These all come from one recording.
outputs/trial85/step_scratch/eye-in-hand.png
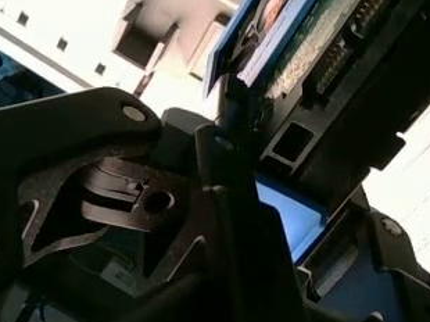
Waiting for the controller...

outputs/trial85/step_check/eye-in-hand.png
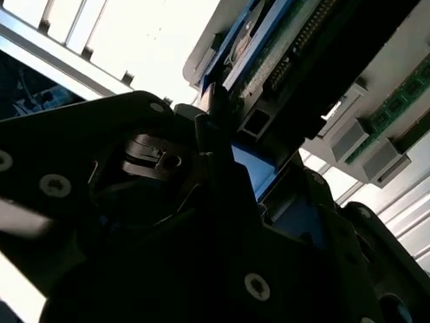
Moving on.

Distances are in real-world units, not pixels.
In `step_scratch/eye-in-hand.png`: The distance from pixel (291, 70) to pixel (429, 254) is 0.483 m.
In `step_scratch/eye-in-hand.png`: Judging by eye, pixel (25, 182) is 0.086 m from the camera.
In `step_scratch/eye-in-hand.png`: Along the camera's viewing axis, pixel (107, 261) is 1.800 m out.
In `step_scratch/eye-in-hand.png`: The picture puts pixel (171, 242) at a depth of 0.116 m.
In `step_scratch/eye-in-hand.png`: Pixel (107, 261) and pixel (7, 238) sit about 1.784 m from each other.
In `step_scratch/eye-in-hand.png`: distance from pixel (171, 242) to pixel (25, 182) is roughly 0.039 m
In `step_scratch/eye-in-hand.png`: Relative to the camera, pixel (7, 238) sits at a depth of 0.074 m.
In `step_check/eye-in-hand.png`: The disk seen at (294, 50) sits 0.113 m from the camera.
